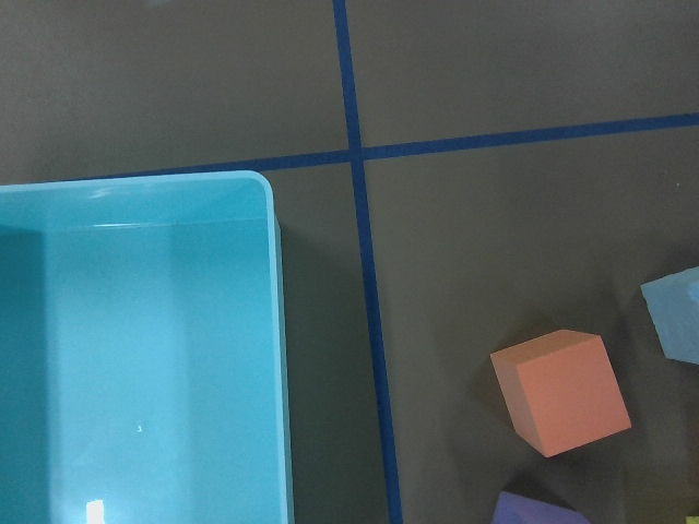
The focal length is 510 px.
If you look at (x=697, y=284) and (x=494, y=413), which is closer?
(x=697, y=284)

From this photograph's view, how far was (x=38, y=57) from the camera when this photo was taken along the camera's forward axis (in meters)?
0.396

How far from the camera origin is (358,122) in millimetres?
398

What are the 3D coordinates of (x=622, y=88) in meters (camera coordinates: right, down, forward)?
(0.218, -0.140, 0.405)

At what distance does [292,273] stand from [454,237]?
0.422ft

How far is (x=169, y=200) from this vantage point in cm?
32.9

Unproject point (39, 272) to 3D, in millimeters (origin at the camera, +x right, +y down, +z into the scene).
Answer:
(-233, 6, 380)

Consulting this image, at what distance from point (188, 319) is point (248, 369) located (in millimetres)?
59

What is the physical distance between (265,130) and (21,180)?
0.192 metres

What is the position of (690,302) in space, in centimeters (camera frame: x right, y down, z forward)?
(23.3, 2.6, 34.4)

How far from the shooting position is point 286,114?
397 millimetres

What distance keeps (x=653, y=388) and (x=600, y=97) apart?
23.1 centimetres

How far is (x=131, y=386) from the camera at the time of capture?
0.375m

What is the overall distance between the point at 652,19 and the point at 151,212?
16.62 inches

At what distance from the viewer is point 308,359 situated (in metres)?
0.383

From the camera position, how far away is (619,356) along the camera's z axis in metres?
0.389

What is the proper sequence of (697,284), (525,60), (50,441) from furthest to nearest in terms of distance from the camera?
(525,60), (50,441), (697,284)

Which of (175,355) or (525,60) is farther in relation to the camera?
(525,60)

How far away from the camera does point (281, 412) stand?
0.950 feet

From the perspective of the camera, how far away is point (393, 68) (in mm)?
401

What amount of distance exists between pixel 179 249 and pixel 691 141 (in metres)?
0.412

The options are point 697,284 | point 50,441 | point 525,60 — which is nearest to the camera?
point 697,284
